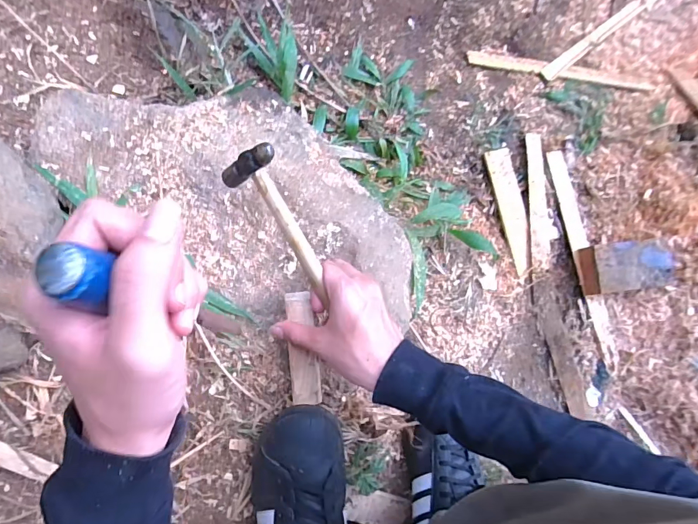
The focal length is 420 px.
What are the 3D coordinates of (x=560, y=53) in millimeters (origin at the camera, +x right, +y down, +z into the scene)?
(412, -407, 879)

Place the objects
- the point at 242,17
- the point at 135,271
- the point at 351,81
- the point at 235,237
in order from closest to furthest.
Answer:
the point at 135,271 < the point at 235,237 < the point at 242,17 < the point at 351,81

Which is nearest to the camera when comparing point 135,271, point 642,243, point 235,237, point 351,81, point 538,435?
point 135,271

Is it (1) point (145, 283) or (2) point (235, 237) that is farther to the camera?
(2) point (235, 237)

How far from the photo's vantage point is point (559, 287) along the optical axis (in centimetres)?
77.9

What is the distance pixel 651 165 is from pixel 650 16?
1.313 feet

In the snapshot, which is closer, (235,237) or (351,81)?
(235,237)

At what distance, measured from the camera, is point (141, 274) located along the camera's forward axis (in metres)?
0.16

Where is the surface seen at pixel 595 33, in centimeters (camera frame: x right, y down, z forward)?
(50.0, -46.2, 92.0)

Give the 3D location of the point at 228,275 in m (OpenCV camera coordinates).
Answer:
(-0.128, 0.015, 0.433)

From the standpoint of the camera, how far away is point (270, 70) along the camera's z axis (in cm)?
62.5

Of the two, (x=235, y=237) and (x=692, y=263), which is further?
(x=692, y=263)

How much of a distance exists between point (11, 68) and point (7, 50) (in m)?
0.03

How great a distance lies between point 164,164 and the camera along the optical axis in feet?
1.37

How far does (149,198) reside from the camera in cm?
41.5

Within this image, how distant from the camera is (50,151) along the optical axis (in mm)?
384

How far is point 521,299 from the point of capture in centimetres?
73.0

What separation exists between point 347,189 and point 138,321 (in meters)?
0.36

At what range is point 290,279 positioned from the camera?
441 mm

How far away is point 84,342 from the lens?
0.17 metres

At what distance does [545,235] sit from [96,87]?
717 millimetres

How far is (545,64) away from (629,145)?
0.727 feet

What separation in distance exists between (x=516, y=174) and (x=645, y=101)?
0.36 m
